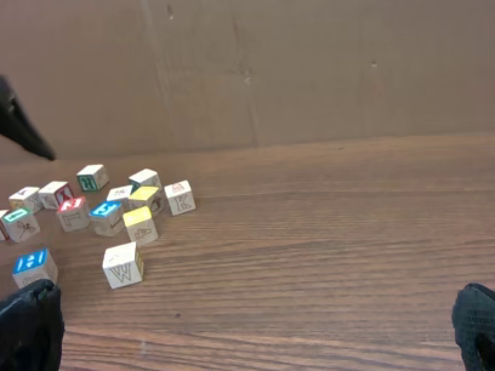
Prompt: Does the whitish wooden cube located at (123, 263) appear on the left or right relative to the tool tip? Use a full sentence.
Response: In the photo, the whitish wooden cube located at (123, 263) is found to the left of the gripper.

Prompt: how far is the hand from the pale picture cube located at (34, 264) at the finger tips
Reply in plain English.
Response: Distance from the fingertips to the pale picture cube located at (34, 264): 38.8 cm.

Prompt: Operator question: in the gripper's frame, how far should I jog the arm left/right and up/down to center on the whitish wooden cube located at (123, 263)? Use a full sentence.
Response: To line the gripper up with the whitish wooden cube located at (123, 263) in its own frame, it should move 14.1 cm left and 17.9 cm down.

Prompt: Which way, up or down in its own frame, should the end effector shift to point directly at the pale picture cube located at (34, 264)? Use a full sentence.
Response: To aim directly at the pale picture cube located at (34, 264), the end effector must shift, in its own frame, down.

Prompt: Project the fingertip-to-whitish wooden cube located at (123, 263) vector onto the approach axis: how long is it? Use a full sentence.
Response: Projected onto the approach axis, the distance from the fingertips to the whitish wooden cube located at (123, 263) comes to 23.0 cm.

